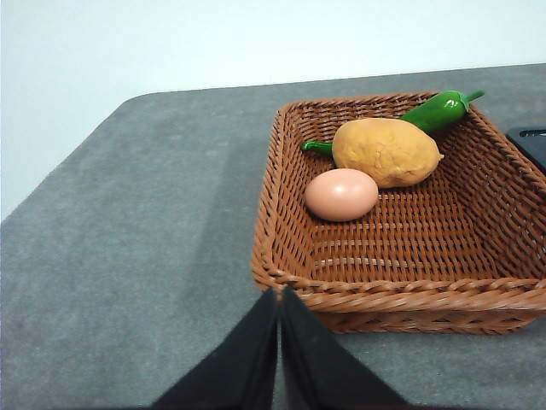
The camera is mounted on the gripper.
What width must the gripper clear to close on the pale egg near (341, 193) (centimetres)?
Approx. 5.9 centimetres.
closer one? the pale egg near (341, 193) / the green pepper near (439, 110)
The pale egg.
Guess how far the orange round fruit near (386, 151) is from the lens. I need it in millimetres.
Approx. 323 millimetres.
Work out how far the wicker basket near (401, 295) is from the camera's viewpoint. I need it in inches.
Approx. 7.5 inches.
